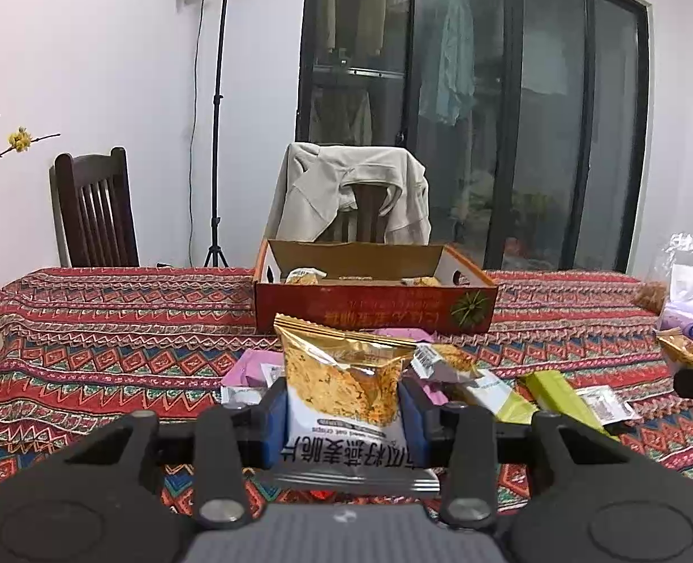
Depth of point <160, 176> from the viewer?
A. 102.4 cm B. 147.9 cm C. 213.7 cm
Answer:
B
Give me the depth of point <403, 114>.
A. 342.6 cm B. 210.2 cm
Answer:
B
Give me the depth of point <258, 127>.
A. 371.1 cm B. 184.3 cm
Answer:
B
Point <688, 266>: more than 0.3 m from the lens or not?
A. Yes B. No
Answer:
A
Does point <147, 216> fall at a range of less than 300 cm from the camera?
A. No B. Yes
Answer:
B
